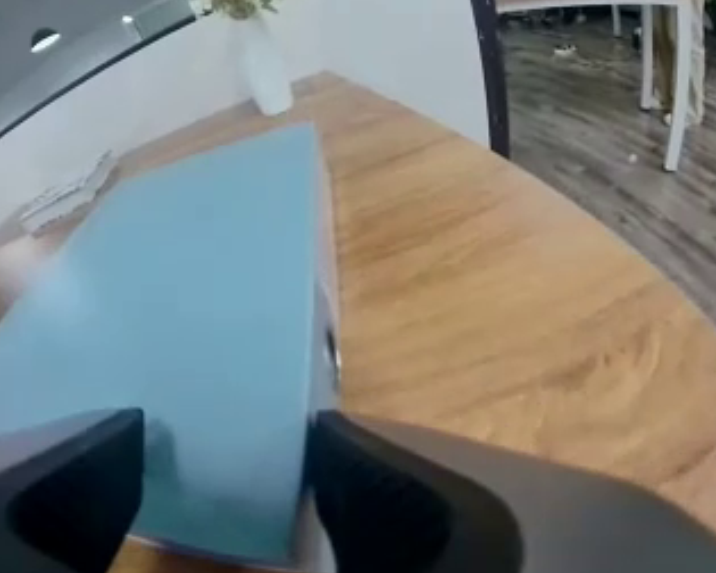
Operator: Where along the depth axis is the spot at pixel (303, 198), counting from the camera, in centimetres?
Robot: 15.5 cm
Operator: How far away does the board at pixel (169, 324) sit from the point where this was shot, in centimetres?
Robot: 11.5 cm
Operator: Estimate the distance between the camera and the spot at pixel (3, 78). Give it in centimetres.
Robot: 294.5 cm
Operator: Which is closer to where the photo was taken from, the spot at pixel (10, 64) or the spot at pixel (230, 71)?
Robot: the spot at pixel (230, 71)
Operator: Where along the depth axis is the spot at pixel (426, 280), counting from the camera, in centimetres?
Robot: 21.5 cm
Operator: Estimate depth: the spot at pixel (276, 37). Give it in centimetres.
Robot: 65.5 cm
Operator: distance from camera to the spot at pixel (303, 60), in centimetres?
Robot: 71.2 cm
